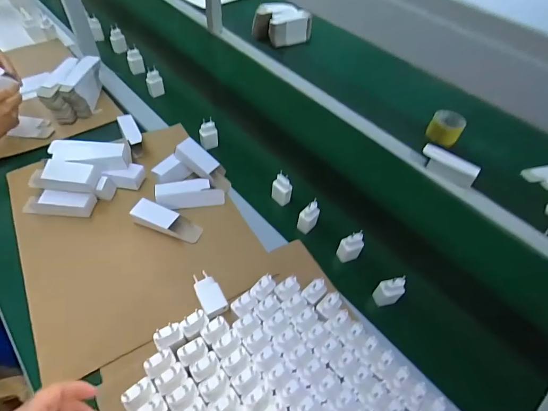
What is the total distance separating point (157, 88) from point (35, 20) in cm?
48.5

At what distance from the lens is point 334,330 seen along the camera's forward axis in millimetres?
494

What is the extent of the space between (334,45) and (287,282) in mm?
975

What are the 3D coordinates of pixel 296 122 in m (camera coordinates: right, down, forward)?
(0.077, -0.281, 1.115)

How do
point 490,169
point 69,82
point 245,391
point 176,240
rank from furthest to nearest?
point 490,169 → point 69,82 → point 176,240 → point 245,391

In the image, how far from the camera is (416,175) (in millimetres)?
708

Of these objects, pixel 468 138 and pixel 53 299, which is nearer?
pixel 53 299

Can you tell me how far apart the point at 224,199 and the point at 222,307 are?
234 mm

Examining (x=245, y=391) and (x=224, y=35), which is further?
(x=224, y=35)

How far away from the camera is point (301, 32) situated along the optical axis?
1.170 metres

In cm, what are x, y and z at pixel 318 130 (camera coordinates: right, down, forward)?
(14.3, -24.0, 104.4)

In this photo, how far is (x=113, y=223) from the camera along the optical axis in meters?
0.637

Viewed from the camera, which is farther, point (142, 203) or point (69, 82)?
point (69, 82)

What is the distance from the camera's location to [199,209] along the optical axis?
668 mm

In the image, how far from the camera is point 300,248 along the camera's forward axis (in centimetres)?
62.4

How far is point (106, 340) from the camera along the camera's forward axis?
1.702ft

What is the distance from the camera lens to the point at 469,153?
3.811 feet

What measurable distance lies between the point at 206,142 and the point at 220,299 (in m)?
0.413

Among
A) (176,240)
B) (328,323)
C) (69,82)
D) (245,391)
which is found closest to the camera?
(245,391)

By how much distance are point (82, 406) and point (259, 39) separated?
1184mm

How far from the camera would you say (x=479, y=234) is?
36.79 inches

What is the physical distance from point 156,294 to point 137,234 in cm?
13.1

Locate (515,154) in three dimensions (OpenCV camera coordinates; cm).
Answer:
(68.7, -14.6, 93.0)
